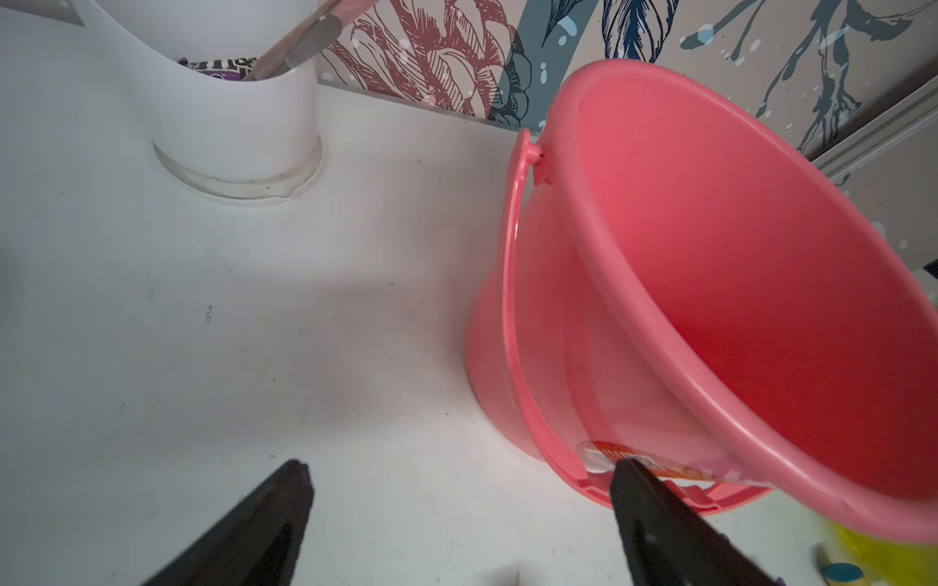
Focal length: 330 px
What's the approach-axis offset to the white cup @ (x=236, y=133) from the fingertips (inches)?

6.3 inches

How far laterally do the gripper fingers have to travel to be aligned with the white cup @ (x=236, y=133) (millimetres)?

left 140 millimetres

